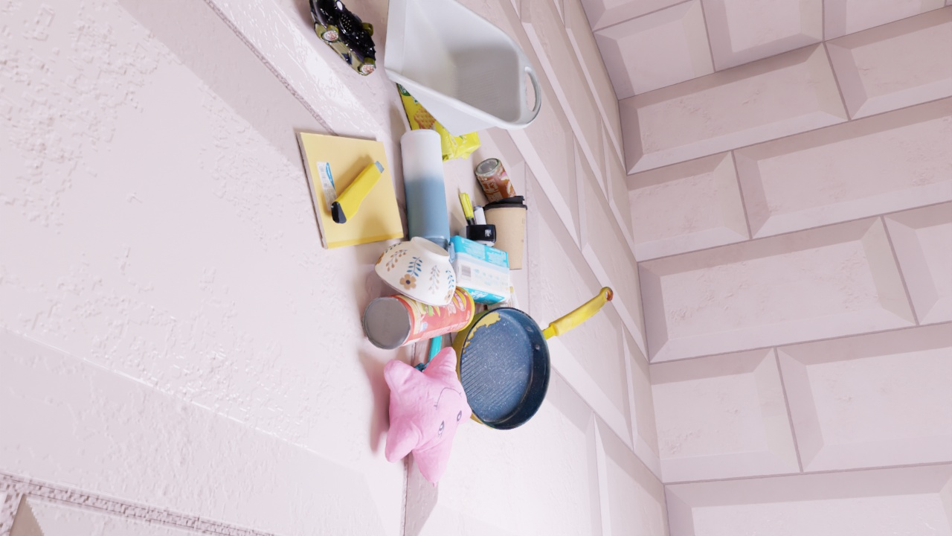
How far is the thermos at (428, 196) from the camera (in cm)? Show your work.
Edges: (428, 129), (439, 246)
Real span across the view ≈ 18.0 cm
Apparent span = √((439 - 428)² + (246 - 129)²) = 118 px
Focal length ≈ 680 px
Depth = focal length × real span / apparent span = 680 × 18.0 / 118 = 103.7 cm
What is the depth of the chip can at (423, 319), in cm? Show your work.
Edges: (361, 326), (475, 309)
Real span across the view ≈ 16.0 cm
Apparent span = √((475 - 361)² + (326 - 309)²) = 115 px
Depth = focal length × real span / apparent span = 680 × 16.0 / 115 = 94.6 cm
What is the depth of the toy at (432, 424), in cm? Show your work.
Edges: (434, 356), (435, 484)
Real span across the view ≈ 17.1 cm
Apparent span = √((435 - 434)² + (484 - 356)²) = 128 px
Depth = focal length × real span / apparent span = 680 × 17.1 / 128 = 90.8 cm
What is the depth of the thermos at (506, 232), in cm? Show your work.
Edges: (502, 199), (521, 269)
Real span across the view ≈ 14.3 cm
Apparent span = √((521 - 502)² + (269 - 199)²) = 73 px
Depth = focal length × real span / apparent span = 680 × 14.3 / 73 = 133.2 cm
